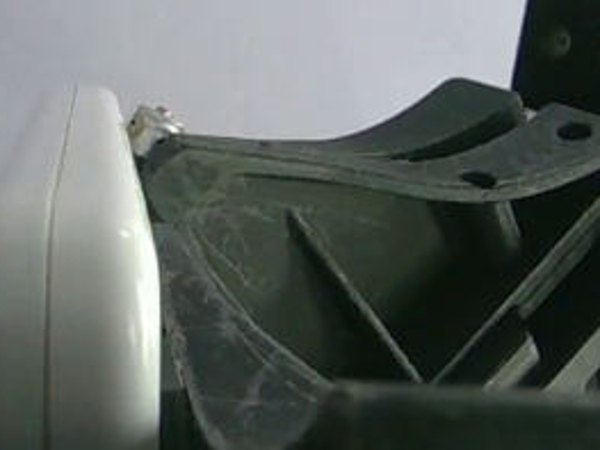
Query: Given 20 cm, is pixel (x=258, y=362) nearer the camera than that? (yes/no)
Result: Yes
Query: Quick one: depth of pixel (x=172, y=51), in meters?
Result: 0.791 m
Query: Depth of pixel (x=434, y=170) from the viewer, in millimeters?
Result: 229 mm
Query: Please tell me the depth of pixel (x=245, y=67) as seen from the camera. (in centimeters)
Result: 80.8 cm
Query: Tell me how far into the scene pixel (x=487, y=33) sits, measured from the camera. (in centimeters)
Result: 84.4 cm
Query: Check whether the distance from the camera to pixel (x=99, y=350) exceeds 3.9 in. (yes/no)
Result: No
